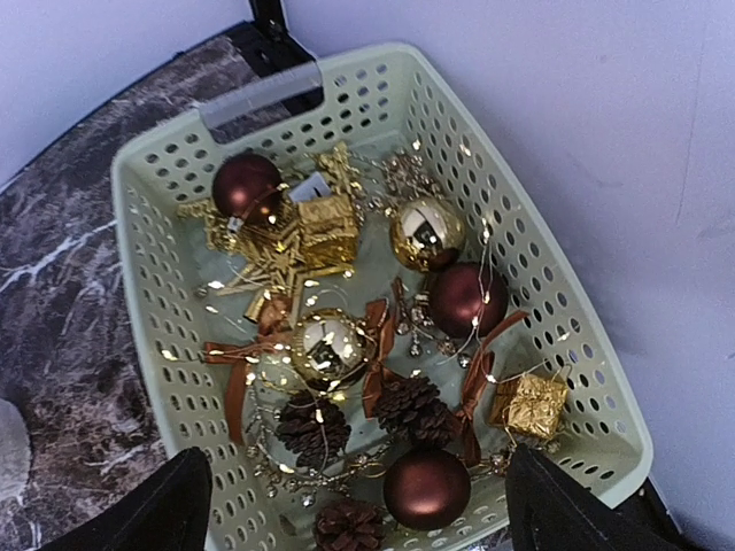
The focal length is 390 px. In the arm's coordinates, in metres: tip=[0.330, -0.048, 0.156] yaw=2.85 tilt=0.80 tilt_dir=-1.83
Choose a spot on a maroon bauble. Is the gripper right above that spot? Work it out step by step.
Maroon bauble: pixel (427, 487)
Where the gripper would land: (367, 441)
Error right in the image ~ 0.031 m
Error up in the image ~ -0.024 m
Image right, in the arm's axes = (cos(yaw), sin(yaw)) = (cos(2.85), sin(2.85)) = (-0.958, 0.287)
Image up, in the arm's axes = (-sin(yaw), cos(yaw)) = (-0.287, -0.958)
Move = error right * image right + error up * image up = 0.031 * (-0.958, 0.287) + (-0.024) * (-0.287, -0.958) = (-0.023, 0.032) m
Target = tip + move = (0.330, -0.048) + (-0.023, 0.032) = (0.307, -0.016) m
Length of the move = sqrt((-0.023)**2 + 0.032**2) = 0.039 m
Lined up (within 0.02 m)? 0.039 >= 0.02, so no
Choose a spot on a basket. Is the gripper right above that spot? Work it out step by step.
Basket: pixel (386, 100)
Where the gripper would land: (367, 441)
Error right in the image ~ 0.016 m
Error up in the image ~ 0.217 m
Image right, in the arm's axes = (cos(yaw), sin(yaw)) = (cos(2.85), sin(2.85)) = (-0.958, 0.287)
Image up, in the arm's axes = (-sin(yaw), cos(yaw)) = (-0.287, -0.958)
Move = error right * image right + error up * image up = 0.016 * (-0.958, 0.287) + 0.217 * (-0.287, -0.958) = (-0.078, -0.203) m
Target = tip + move = (0.330, -0.048) + (-0.078, -0.203) = (0.252, -0.251) m
Length of the move = sqrt((-0.078)**2 + (-0.203)**2) = 0.217 m
Lined up (within 0.02 m)? 0.217 >= 0.02, so no
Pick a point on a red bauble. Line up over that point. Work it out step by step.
Red bauble: pixel (246, 194)
Where the gripper would land: (367, 441)
Error right in the image ~ -0.076 m
Error up in the image ~ 0.147 m
Image right, in the arm's axes = (cos(yaw), sin(yaw)) = (cos(2.85), sin(2.85)) = (-0.958, 0.287)
Image up, in the arm's axes = (-sin(yaw), cos(yaw)) = (-0.287, -0.958)
Move = error right * image right + error up * image up = -0.076 * (-0.958, 0.287) + 0.147 * (-0.287, -0.958) = (0.031, -0.163) m
Target = tip + move = (0.330, -0.048) + (0.031, -0.163) = (0.361, -0.211) m
Length of the move = sqrt(0.031**2 + (-0.163)**2) = 0.166 m
Already lined up (within 0.02 m)? 0.166 >= 0.02, so no
